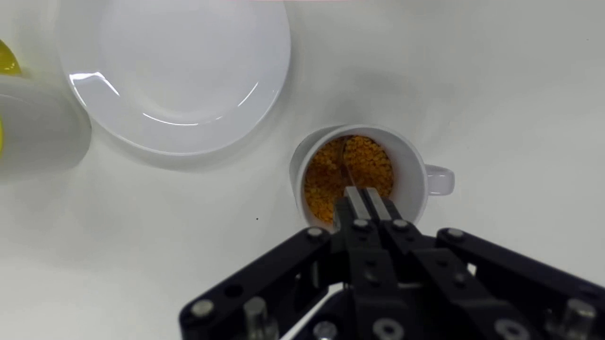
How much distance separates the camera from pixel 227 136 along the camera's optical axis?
0.943 feet

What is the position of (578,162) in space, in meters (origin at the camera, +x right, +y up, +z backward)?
(0.284, 0.007, -0.328)

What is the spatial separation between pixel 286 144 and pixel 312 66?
75mm

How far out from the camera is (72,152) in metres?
0.271

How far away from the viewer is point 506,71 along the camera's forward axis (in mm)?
310

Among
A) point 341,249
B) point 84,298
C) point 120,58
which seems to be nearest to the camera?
point 341,249

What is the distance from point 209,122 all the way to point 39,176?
16.0 centimetres

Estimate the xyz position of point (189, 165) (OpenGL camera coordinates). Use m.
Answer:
(-0.099, 0.003, -0.298)

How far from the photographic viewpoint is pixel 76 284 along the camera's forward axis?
0.996 ft

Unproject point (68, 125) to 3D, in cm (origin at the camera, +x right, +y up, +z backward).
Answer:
(-18.4, 3.5, -26.0)

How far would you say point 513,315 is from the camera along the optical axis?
73 mm

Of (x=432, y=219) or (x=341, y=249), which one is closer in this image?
(x=341, y=249)

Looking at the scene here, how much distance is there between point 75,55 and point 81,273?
0.196 metres

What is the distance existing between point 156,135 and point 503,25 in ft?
1.099

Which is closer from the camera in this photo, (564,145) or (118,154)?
(118,154)

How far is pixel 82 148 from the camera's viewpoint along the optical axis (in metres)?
0.281

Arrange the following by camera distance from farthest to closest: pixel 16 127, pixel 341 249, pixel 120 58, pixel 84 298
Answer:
1. pixel 84 298
2. pixel 120 58
3. pixel 16 127
4. pixel 341 249

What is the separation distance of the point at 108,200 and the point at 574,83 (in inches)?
18.04

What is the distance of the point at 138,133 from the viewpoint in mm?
281

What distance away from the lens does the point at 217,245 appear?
0.309 meters

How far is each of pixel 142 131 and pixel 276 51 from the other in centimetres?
13.6

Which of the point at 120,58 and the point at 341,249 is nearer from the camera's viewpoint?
the point at 341,249

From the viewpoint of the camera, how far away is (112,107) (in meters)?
0.277
